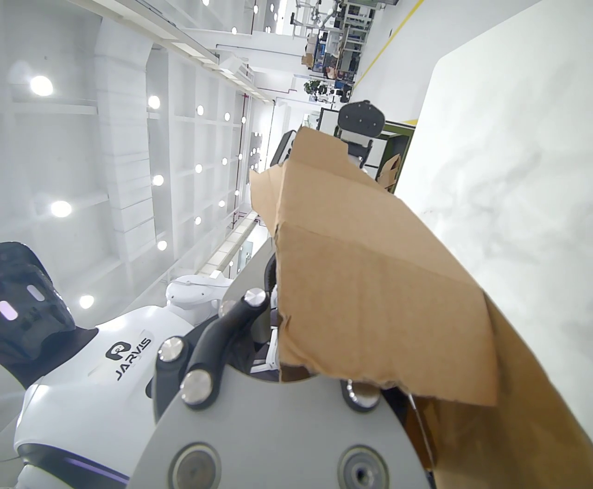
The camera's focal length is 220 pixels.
Looking at this photo, what's the depth of the spot at pixel (325, 48)? Round it. Answer in a sentence. Answer: In this image, the depth of the spot at pixel (325, 48) is roughly 4.7 m.
How far away from the viewer does the spot at pixel (233, 84) sit? Round it. Answer in a sentence. Answer: The distance between the lens and the spot at pixel (233, 84) is 6.7 m.
farther from camera: the spot at pixel (79, 371) or the spot at pixel (432, 218)? Answer in a sentence. Answer: Between the spot at pixel (432, 218) and the spot at pixel (79, 371), the one that lies farther from the camera is the spot at pixel (432, 218).
What is the Euclidean distance between the spot at pixel (148, 145) and the spot at pixel (233, 84)? Round it. Answer in a sentence. Answer: Taking depth into account, the spot at pixel (148, 145) and the spot at pixel (233, 84) are 3.6 m apart.
Nearer to camera: the spot at pixel (428, 218), or the spot at pixel (234, 109)? Answer in a sentence. Answer: In the comparison between the spot at pixel (428, 218) and the spot at pixel (234, 109), the closer to the camera is the spot at pixel (428, 218).
What depth would a depth sensor at the camera report for the spot at pixel (148, 145)? Round it. Answer in a sentence. Answer: Looking through the camera, the spot at pixel (148, 145) is about 4.7 m away.
From the spot at pixel (79, 371), how far is the spot at pixel (432, 218)? Round it. Answer in a sentence. Answer: The spot at pixel (79, 371) and the spot at pixel (432, 218) sit about 0.7 m from each other.
